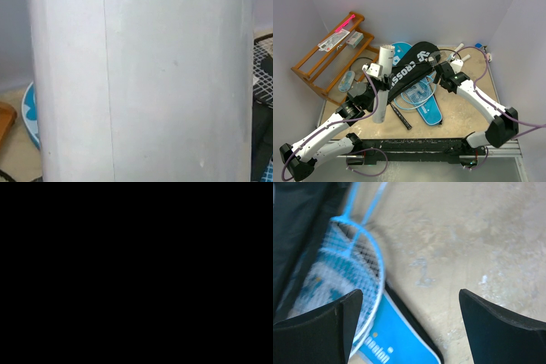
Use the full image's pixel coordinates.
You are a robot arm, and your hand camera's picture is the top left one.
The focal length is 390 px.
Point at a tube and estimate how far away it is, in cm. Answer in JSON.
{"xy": [148, 120], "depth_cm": 8.5}
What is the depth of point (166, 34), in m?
0.08
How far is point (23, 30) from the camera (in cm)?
58.3
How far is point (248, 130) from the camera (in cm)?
10.4
